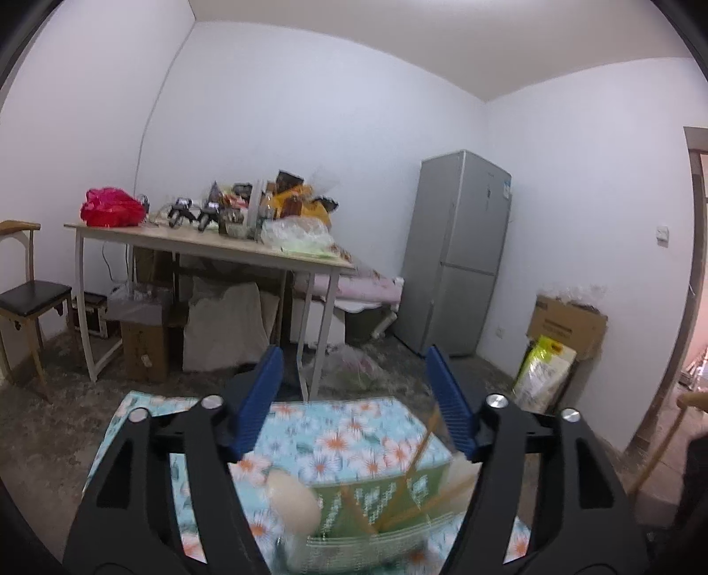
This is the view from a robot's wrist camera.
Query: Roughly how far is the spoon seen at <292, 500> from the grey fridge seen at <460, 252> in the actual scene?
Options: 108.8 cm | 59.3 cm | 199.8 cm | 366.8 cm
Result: 199.8 cm
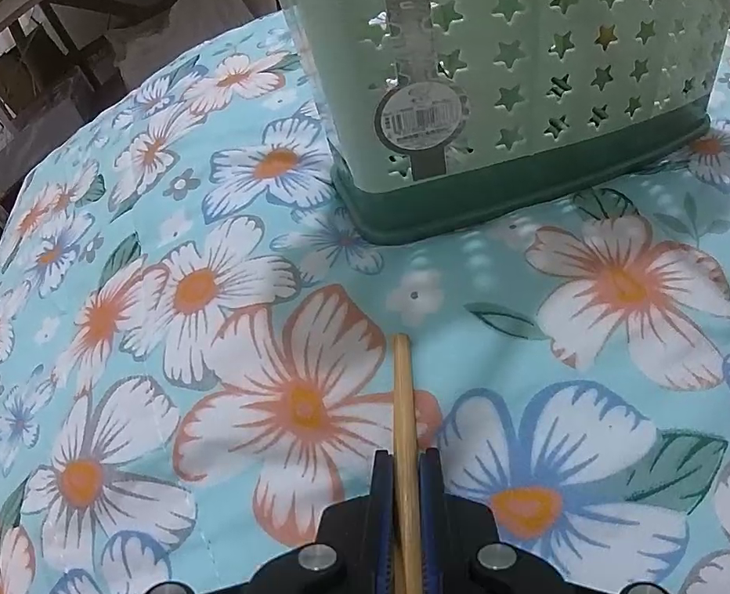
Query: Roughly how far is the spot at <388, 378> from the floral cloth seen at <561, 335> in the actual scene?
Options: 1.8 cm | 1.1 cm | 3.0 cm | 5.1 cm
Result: 5.1 cm
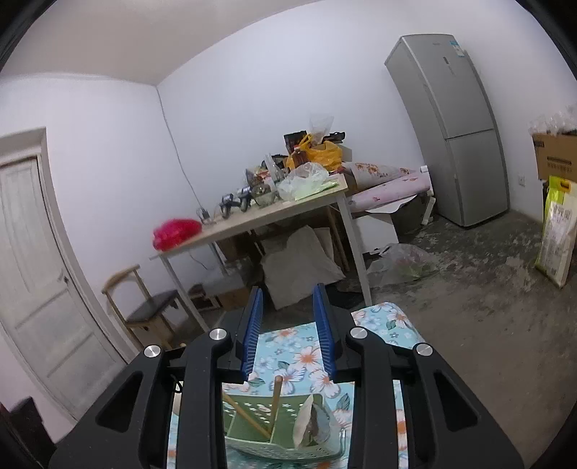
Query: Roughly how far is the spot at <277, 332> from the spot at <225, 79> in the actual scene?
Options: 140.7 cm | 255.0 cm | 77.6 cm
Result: 255.0 cm
